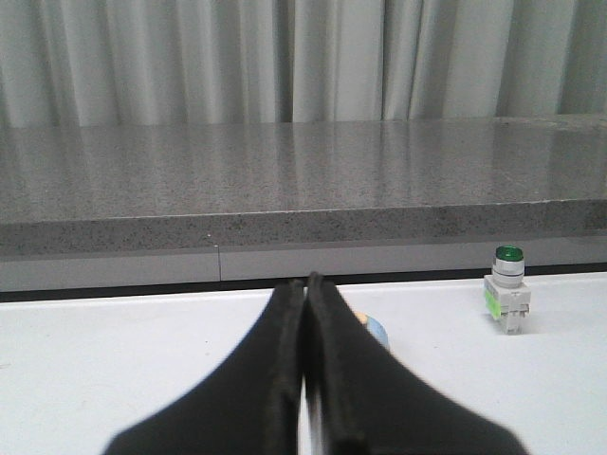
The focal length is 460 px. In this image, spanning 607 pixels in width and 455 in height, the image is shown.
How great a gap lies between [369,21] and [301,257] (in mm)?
730

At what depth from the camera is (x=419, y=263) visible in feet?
1.826

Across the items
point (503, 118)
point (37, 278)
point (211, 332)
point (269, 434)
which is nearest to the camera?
point (269, 434)

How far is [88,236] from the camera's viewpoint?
1.652 feet

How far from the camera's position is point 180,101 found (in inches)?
45.53

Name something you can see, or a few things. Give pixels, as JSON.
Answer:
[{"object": "bell", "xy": [376, 330]}]

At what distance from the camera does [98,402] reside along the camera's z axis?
0.376 meters

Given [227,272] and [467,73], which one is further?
[467,73]

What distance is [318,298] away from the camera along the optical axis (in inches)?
4.40

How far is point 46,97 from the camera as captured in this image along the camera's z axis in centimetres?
112.1

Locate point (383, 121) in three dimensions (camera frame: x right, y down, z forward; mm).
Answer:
(190, -203, 1116)

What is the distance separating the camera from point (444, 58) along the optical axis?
1.170m

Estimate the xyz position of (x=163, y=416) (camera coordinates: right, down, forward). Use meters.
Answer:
(-0.019, 0.028, 0.063)

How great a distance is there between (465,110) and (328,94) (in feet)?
1.187

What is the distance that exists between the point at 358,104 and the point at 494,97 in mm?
350

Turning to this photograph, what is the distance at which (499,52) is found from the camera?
114.2 centimetres

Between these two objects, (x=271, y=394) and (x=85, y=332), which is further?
(x=85, y=332)

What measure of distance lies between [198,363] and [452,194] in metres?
0.341
